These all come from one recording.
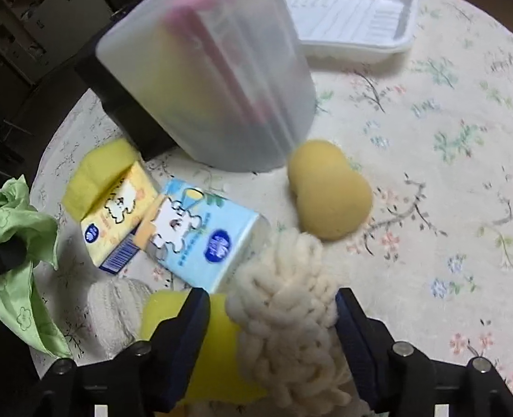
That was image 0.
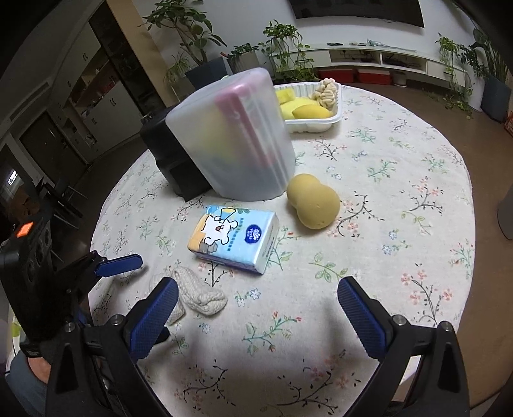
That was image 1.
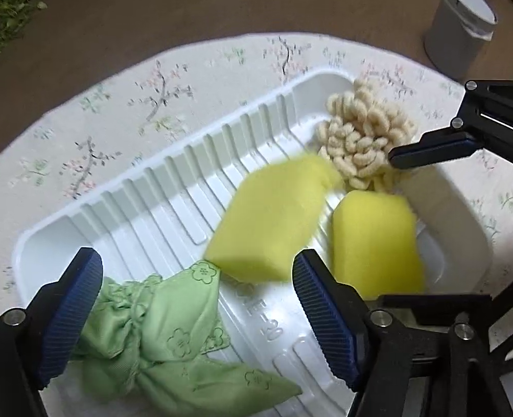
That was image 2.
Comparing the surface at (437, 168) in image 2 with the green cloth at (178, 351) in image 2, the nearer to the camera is the green cloth at (178, 351) in image 2.
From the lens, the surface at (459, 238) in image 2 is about one hundred ninety-seven millimetres away.
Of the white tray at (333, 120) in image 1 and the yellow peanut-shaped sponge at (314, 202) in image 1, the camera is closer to the yellow peanut-shaped sponge.
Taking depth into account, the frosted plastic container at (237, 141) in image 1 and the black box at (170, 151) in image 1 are one hundred five millimetres apart.
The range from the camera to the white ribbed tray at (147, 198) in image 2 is one hundred ninety-seven millimetres.
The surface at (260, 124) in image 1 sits one hundred fifty-five millimetres from the camera.
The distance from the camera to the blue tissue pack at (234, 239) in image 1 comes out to one hundred sixty-five millimetres.
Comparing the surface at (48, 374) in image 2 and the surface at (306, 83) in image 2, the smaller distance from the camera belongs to the surface at (48, 374) in image 2.
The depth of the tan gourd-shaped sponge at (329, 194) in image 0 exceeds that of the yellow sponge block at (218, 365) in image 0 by twenty-five millimetres.
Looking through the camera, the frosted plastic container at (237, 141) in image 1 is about one hundred sixty-two millimetres away.
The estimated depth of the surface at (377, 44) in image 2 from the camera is nine hundred seventy-one millimetres.
